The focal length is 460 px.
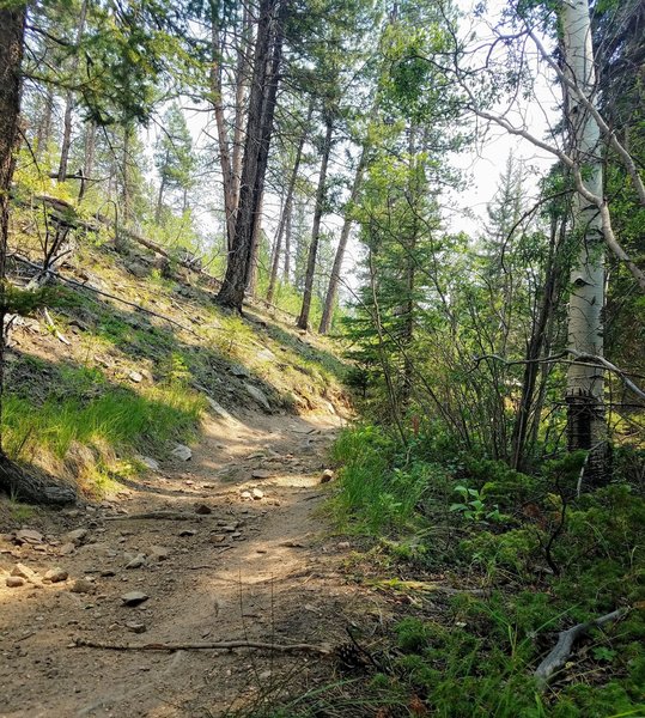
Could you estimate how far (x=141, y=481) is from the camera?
512 centimetres

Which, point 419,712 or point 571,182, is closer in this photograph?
point 419,712

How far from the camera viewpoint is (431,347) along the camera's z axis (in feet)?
19.4

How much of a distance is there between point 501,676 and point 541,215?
4.00 metres

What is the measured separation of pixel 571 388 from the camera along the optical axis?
4.62 metres

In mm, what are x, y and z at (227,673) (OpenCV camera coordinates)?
(-393, 1306, 1924)

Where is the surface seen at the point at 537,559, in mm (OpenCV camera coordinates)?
(1337, 1244, 2871)

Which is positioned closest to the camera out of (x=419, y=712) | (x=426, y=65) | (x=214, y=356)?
(x=419, y=712)

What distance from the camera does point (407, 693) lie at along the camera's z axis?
1677 millimetres

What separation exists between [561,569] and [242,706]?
6.51ft

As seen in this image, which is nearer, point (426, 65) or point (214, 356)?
point (426, 65)

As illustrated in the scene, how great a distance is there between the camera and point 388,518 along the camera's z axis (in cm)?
345

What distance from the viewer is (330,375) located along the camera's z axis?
1473 centimetres

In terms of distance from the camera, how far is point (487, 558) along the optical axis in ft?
9.31

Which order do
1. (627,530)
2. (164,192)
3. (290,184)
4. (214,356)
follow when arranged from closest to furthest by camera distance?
(627,530), (214,356), (290,184), (164,192)

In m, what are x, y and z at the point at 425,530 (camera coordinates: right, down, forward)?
(0.71, 1.19, 3.20)

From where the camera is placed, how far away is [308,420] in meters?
11.1

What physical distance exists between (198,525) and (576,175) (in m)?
4.20

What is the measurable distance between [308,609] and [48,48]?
478 cm

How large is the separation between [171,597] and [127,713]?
116cm

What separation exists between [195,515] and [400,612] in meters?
2.56

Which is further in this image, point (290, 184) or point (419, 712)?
point (290, 184)

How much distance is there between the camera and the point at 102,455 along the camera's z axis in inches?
194
